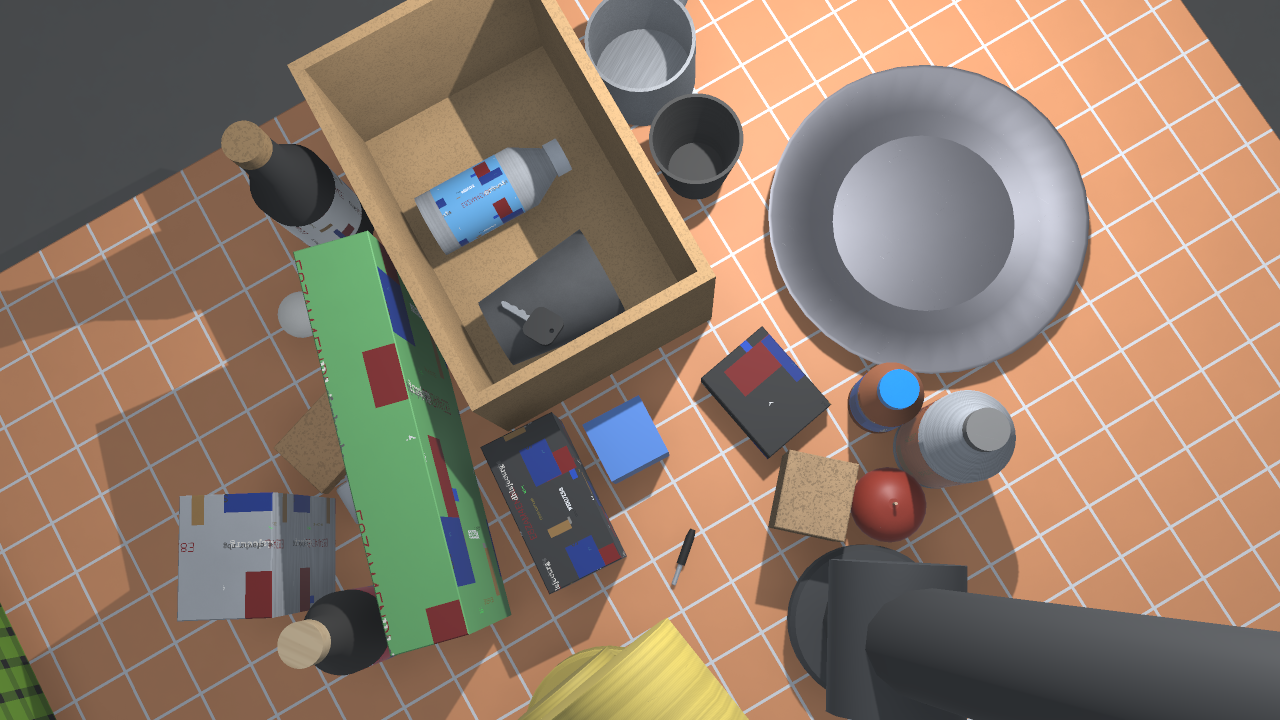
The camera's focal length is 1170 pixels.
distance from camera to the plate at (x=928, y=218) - 101.5 cm.
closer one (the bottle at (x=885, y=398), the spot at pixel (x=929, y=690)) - The spot at pixel (x=929, y=690).
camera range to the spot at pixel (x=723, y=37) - 105.1 cm.
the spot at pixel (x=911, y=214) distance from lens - 101.7 cm.
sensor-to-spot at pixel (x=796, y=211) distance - 101.0 cm.
